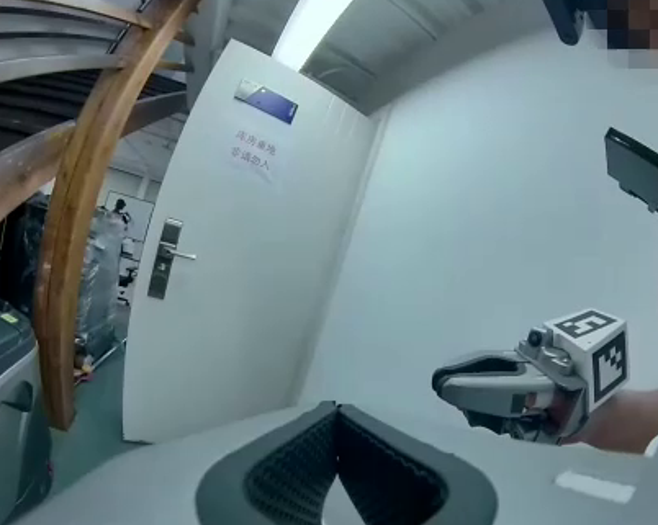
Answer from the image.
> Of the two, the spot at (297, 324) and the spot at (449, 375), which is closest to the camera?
The spot at (449, 375)
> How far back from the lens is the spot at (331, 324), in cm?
Approximately 117.0 cm
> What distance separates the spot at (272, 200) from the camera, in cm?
Approximately 108.3 cm
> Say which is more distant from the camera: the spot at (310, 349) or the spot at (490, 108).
The spot at (310, 349)
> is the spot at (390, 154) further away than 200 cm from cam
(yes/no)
No
